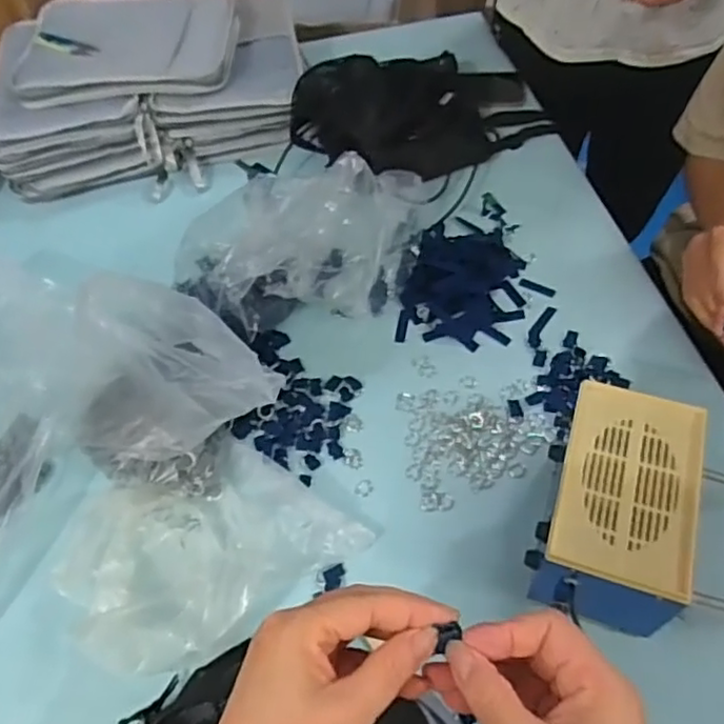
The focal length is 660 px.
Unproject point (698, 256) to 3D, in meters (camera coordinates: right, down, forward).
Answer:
(0.349, -0.110, 0.684)

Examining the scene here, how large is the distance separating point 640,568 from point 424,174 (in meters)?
0.575

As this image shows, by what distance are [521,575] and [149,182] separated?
2.406ft

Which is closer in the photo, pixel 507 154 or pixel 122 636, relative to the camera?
pixel 122 636

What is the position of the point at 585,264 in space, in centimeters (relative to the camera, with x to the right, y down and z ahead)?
(28.3, -12.3, 83.3)

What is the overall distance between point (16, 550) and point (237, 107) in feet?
2.086

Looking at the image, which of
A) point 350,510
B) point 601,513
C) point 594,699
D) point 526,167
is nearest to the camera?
point 594,699

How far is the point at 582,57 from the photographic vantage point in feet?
3.076

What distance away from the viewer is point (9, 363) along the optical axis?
755 millimetres

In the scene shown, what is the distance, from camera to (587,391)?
0.597 meters

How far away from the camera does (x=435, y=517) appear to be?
0.672 meters

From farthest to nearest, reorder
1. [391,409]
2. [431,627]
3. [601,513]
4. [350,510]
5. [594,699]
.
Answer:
[391,409] → [350,510] → [601,513] → [431,627] → [594,699]

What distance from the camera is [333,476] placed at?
2.302 feet

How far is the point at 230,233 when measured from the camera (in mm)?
766

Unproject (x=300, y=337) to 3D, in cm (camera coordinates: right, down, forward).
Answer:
(-7.5, -3.0, 80.2)

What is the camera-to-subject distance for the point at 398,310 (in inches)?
31.78

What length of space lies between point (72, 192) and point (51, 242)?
8.8 cm

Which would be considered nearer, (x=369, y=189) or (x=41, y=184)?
(x=369, y=189)

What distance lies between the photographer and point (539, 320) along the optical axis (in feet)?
2.586

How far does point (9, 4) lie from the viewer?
1429mm

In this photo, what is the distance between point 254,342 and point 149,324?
16.9 centimetres

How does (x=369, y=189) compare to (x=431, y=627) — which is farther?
(x=369, y=189)
